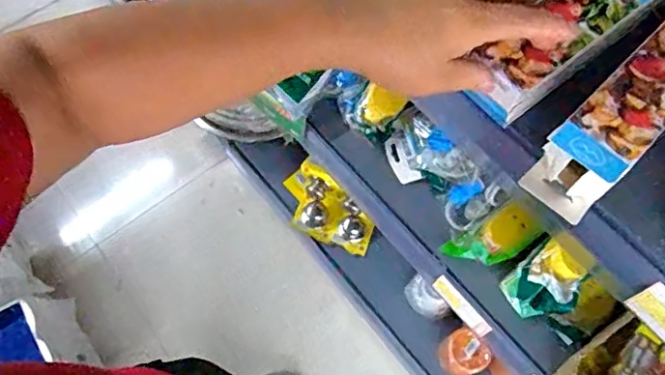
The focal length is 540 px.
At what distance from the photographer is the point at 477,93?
0.38m

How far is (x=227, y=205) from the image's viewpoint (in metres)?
1.50

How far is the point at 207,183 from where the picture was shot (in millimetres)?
1504

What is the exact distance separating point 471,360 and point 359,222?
373 millimetres

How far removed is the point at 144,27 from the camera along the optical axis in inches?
12.22

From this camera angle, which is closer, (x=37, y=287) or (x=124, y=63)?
(x=124, y=63)

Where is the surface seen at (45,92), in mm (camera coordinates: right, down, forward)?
(-160, -53, 301)

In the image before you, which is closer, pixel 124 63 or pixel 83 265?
pixel 124 63

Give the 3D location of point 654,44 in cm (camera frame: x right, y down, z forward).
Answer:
(21.9, -9.7, 36.7)

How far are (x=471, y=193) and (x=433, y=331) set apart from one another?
1.783 ft

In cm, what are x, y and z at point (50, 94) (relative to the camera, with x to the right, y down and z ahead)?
(-15.8, -5.2, 30.3)

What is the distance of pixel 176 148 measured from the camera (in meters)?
1.51

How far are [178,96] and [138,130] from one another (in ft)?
0.12

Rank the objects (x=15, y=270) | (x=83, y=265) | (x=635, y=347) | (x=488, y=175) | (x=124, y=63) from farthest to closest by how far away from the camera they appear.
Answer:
(x=83, y=265), (x=15, y=270), (x=488, y=175), (x=635, y=347), (x=124, y=63)

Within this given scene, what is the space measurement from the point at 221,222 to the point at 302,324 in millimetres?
371

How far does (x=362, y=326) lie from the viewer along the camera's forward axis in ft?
4.20

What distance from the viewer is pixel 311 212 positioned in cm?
124.2

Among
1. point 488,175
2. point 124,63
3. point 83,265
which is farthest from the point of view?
point 83,265

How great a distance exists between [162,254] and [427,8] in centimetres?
128.2

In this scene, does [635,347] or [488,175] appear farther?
[488,175]

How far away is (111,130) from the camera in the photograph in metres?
0.34

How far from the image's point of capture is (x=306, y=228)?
123.7cm
